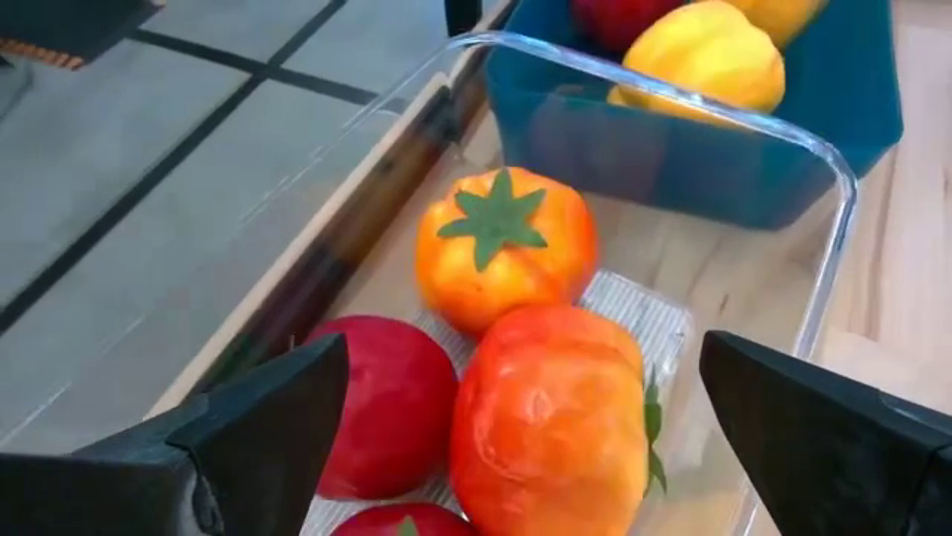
Question: Should the end effector go left or right so it's aligned with the blue basket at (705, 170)? Reply in plain English.
Answer: To center on the blue basket, the arm must translate right.

Question: Does the red tomato at (388, 453) sit on the left-hand side of the gripper in this picture?
Answer: yes

Question: How far is the yellow pepper at (702, 51) from the end effector fingertips? Reply in plain English.
Answer: The gap from the gripper tips to the yellow pepper at (702, 51) is around 19.8 centimetres.

Question: Measure the gap from the fingertips to the orange tomato at (507, 237). Reply in plain English.
Answer: The distance from the fingertips to the orange tomato at (507, 237) is 8.3 centimetres.

Question: What's the distance from my viewpoint to the blue basket? Reply in plain English.
Answer: Looking through the camera, the blue basket is about 23.2 centimetres away.

Question: State the up/down offset of the red tomato at (388, 453) from the gripper's pointing line in the gripper frame. Reply in plain English.
Answer: In the wrist view, the vertical jog that puts the tool tip in line with the red tomato at (388, 453) is 5.1 centimetres down.

